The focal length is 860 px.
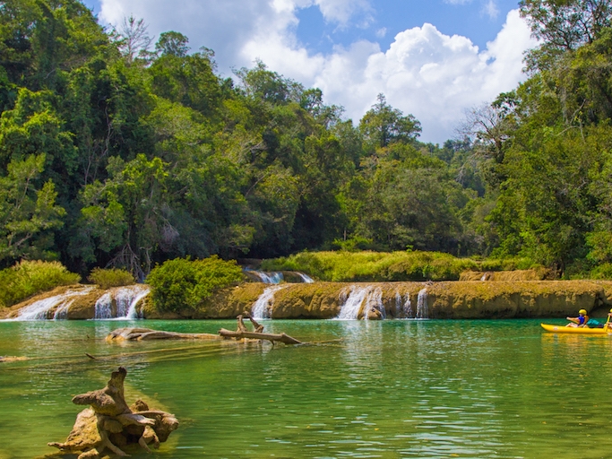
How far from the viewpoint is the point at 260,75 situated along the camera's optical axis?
76.8 metres

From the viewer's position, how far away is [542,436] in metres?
7.37

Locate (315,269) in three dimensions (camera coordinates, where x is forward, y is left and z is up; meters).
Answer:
(40.17, -0.50, -1.87)

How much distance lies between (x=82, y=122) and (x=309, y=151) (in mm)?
20382

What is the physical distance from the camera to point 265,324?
23905 millimetres

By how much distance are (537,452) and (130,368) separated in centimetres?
770

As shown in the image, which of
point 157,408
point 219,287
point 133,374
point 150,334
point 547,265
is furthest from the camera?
point 547,265

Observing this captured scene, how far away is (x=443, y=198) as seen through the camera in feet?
191

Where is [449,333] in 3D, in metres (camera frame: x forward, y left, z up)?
(19.45, -3.29, -2.39)

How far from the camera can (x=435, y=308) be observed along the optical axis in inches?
1014

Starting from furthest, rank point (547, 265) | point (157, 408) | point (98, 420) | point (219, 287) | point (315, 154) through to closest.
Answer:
1. point (315, 154)
2. point (547, 265)
3. point (219, 287)
4. point (157, 408)
5. point (98, 420)

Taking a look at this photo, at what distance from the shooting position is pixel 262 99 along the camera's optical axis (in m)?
74.7

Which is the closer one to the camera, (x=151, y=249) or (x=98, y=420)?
(x=98, y=420)

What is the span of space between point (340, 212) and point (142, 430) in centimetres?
5034

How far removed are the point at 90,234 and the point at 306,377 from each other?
27651 millimetres

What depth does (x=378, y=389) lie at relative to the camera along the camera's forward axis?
34.2ft

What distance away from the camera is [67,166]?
38.9 metres

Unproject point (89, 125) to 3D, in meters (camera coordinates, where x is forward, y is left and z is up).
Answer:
(40.61, 10.04, 4.86)

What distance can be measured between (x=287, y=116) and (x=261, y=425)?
55.9 metres

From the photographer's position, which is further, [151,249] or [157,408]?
[151,249]

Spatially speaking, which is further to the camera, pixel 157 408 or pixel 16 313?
pixel 16 313

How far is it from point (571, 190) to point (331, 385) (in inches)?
1122

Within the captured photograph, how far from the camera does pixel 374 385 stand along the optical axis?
10.7 metres
